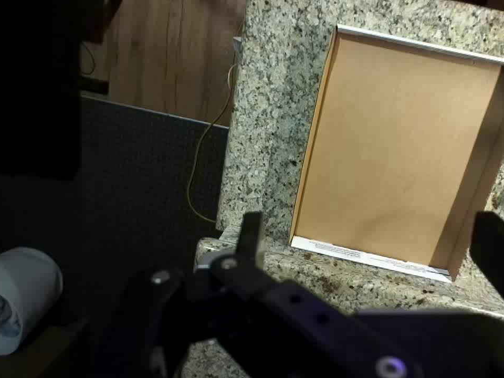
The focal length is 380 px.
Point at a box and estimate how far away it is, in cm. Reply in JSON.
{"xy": [420, 101], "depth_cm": 66.5}
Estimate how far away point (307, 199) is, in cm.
74.6
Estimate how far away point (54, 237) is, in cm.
186.1
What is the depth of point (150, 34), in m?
1.512
